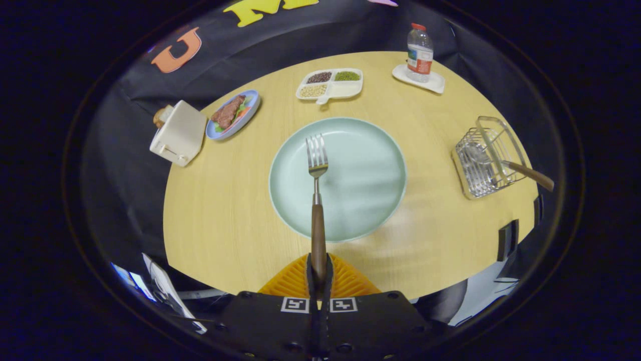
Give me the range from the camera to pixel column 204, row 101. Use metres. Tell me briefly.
Approximately 0.527 metres.
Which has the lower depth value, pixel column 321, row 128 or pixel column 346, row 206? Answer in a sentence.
Pixel column 346, row 206 is in front.
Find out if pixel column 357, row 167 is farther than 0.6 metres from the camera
no
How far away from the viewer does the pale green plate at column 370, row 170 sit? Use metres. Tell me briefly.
0.231 metres from the camera.
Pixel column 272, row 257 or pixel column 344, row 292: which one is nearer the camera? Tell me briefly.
Pixel column 344, row 292, I think.
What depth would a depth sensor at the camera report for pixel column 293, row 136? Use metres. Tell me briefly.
Maybe 0.263 metres.
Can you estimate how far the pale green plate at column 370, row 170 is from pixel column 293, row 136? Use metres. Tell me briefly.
0.143 metres
